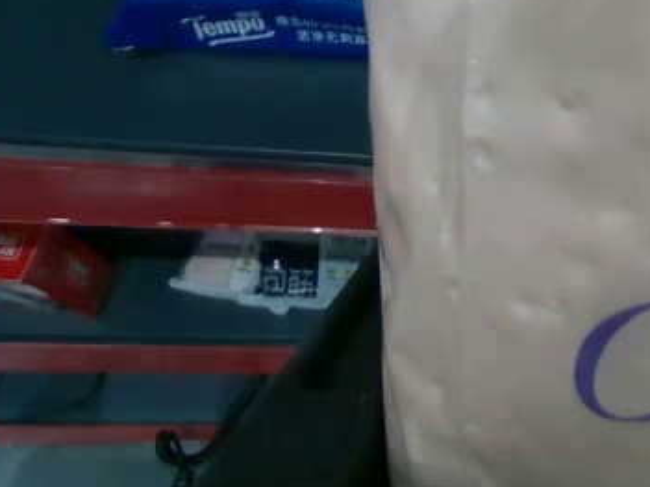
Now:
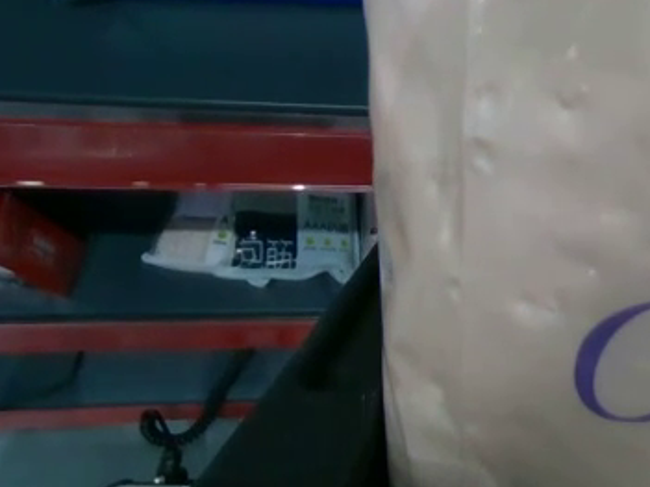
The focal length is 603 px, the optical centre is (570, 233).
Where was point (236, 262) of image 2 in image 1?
[259, 289]
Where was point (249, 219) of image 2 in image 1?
[273, 248]
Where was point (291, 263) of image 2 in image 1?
[312, 292]
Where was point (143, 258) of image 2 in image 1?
[170, 283]
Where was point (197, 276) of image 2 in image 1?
[220, 302]
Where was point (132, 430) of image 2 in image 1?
[148, 448]
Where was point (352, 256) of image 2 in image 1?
hidden
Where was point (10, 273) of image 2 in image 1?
[44, 294]
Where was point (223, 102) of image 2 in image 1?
[262, 151]
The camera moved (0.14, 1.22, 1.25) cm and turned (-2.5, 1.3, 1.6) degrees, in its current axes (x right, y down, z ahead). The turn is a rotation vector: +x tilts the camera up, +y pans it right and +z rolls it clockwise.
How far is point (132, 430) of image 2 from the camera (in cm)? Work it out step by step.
In image 1: (148, 448)
Lens distortion: small
Corrected for the turn = (148, 448) rotated by (2.5, -1.3, -1.6) degrees = (140, 434)
Parallax in x = 140 - 132 = 8 px, too small to triangulate
Estimated depth: about 98.7 cm
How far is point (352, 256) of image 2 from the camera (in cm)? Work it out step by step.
In image 1: hidden, so can't triangulate
Estimated depth: about 67.7 cm
